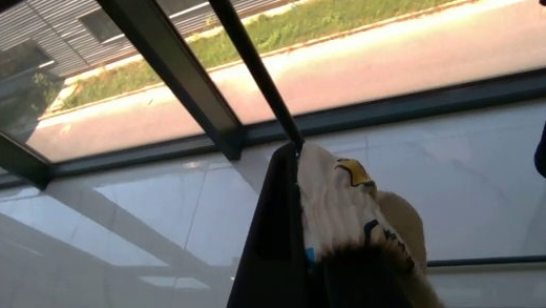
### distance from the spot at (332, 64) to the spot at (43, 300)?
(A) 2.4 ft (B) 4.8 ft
B

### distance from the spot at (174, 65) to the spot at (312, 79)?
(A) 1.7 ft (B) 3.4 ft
A

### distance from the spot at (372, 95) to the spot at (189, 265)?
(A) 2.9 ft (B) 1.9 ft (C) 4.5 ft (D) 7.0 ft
A

